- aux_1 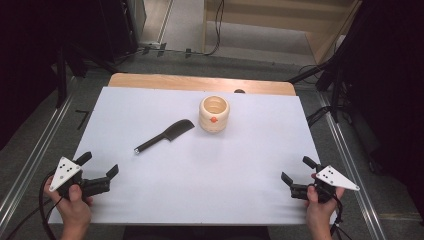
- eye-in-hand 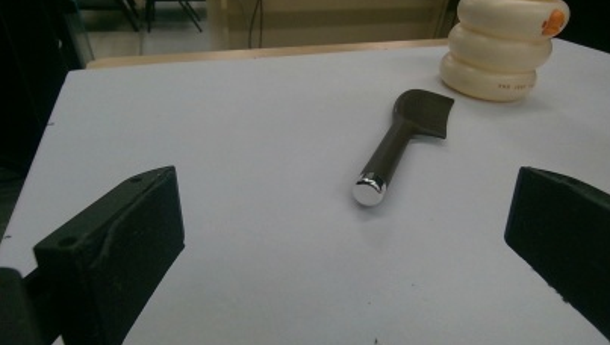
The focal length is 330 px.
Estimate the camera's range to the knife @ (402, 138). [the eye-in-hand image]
About 25 cm.
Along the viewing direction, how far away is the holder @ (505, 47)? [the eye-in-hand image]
About 32 cm.
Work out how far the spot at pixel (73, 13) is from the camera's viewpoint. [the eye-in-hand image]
About 117 cm.
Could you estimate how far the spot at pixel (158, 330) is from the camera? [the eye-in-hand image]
About 14 cm.
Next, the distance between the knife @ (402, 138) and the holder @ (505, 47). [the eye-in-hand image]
About 17 cm.
